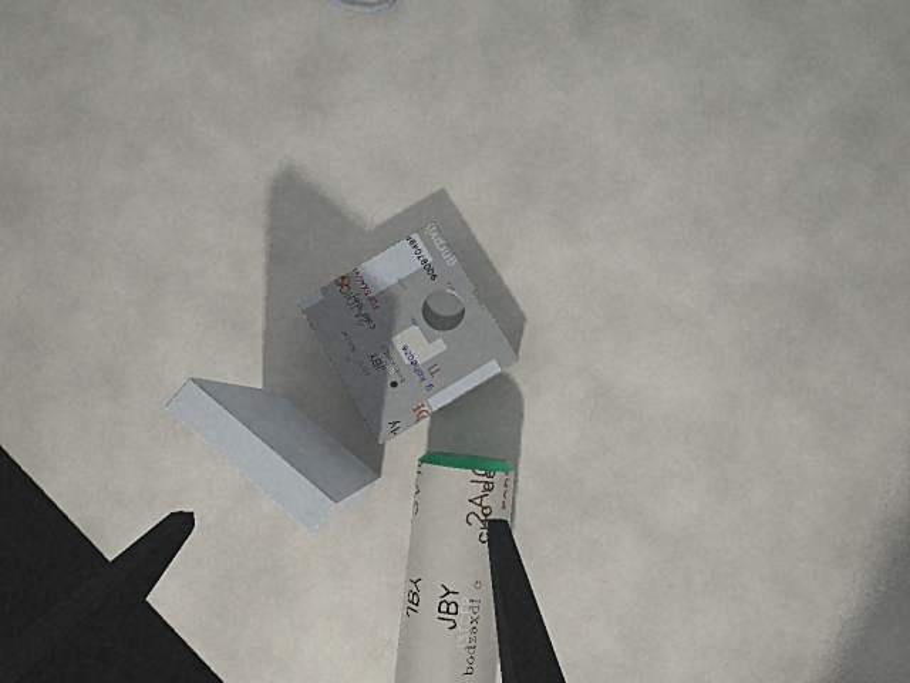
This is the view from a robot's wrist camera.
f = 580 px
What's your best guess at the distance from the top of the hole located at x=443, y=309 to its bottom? approximately 1 cm
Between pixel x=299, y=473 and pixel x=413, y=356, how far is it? approximately 11 cm
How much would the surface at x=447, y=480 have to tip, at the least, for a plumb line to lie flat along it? approximately 70°
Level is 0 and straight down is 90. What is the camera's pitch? approximately 82°
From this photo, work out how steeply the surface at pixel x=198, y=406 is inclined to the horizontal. approximately 0°
